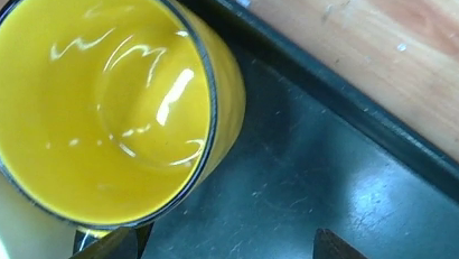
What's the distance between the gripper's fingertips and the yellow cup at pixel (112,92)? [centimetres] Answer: 10.1 centimetres.
